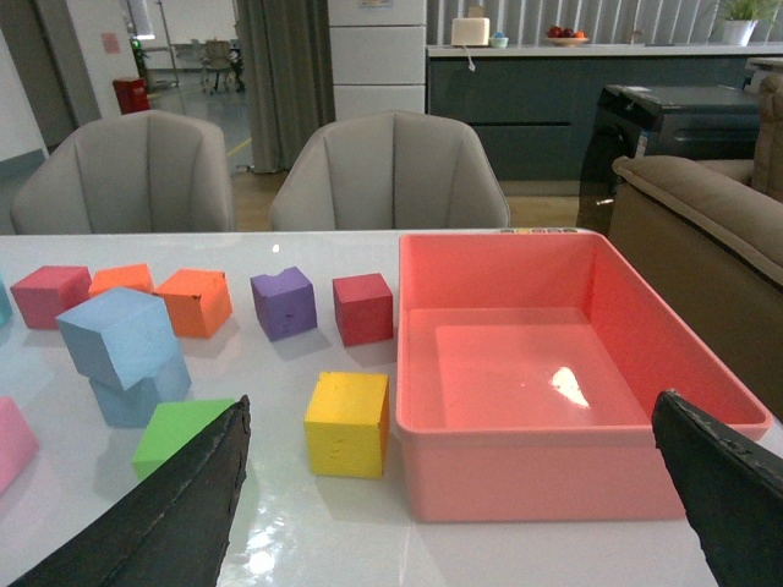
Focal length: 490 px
Q1. Gripper needs to go left or right to reach the yellow block seen at column 349, row 422? Use a full sentence.
A1. In this image, the yellow block seen at column 349, row 422 sits on the gripper's left.

Q2. Determine if the end effector, advanced 39 centimetres along its pointing direction, would still be short of the yellow block seen at column 349, row 422. (yes/no)
A2. No

Q3. How far must the arm move sideways so the gripper is aligned with the pink bin seen at column 575, row 459? I need it in centimetres. Roughly is fine. Use a full sentence.
A3. The left/right gap between the gripper fingers and the pink bin seen at column 575, row 459 measures 11 centimetres to the right.

Q4. How far up or down in the gripper frame must the TCP shift to be aligned with the pink bin seen at column 575, row 459? I need it in centimetres. Roughly is fine. Use a full sentence.
A4. To bring the jaws onto the pink bin seen at column 575, row 459 vertically in the wrist view, the gripper should travel 18 centimetres down.

Q5. What's the remaining forward stroke to the pink bin seen at column 575, row 459? I need it in centimetres. Roughly is fine. Use a full sentence.
A5. Projected onto the approach axis, the distance from the fingertips to the pink bin seen at column 575, row 459 comes to 15 centimetres.

